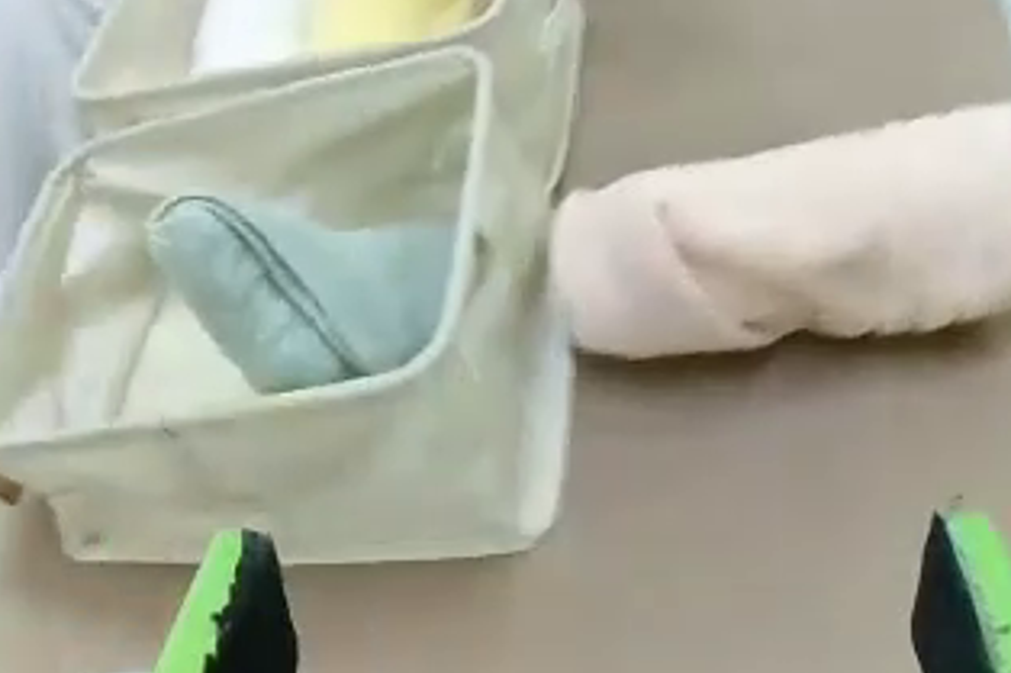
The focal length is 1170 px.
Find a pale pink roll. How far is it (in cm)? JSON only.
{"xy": [806, 230], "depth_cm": 53.5}
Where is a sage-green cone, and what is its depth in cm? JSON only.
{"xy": [304, 284], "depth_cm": 48.2}
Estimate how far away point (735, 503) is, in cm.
53.5
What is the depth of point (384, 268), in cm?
55.1
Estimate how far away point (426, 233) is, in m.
0.627
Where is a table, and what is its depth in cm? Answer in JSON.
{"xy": [835, 545], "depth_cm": 50.8}
